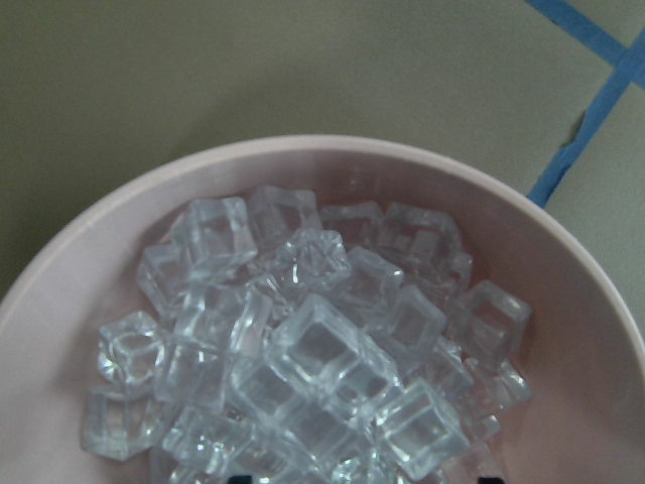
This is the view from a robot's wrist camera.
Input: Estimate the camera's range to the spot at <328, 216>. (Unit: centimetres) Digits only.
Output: 17.5
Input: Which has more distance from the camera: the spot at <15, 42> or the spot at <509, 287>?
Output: spot at <15, 42>
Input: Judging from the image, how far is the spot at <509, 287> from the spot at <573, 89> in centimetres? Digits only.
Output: 10.6
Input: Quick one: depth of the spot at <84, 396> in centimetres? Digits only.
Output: 17.3
